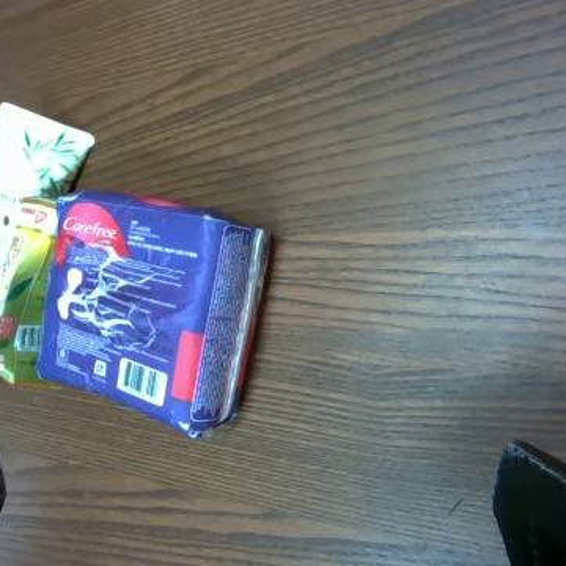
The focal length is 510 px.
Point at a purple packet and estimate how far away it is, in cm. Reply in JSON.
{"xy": [161, 264], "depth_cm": 28.1}
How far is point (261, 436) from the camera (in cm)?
30.9
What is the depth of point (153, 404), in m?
0.282
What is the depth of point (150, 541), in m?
0.344
